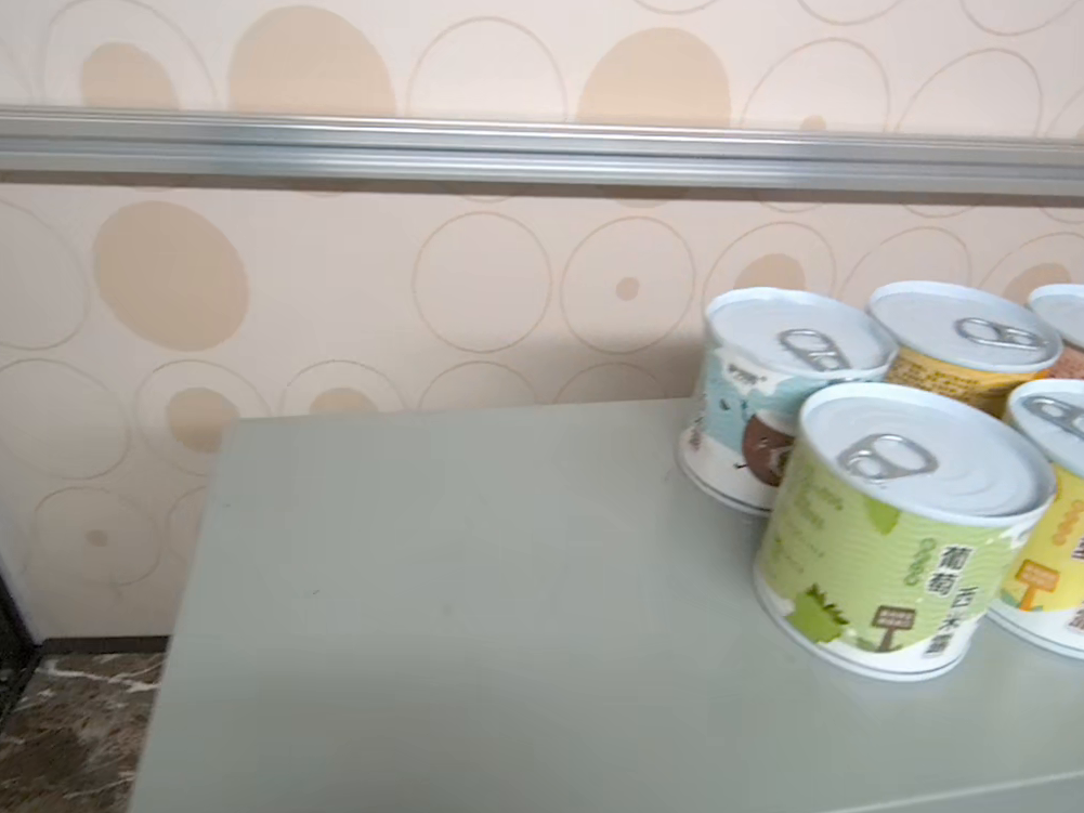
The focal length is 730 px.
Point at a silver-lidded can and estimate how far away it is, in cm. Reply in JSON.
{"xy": [789, 343], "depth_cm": 28.4}
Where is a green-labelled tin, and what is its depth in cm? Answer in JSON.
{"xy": [913, 501], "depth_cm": 20.6}
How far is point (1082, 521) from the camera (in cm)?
22.8
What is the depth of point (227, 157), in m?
0.451
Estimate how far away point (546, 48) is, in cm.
46.0
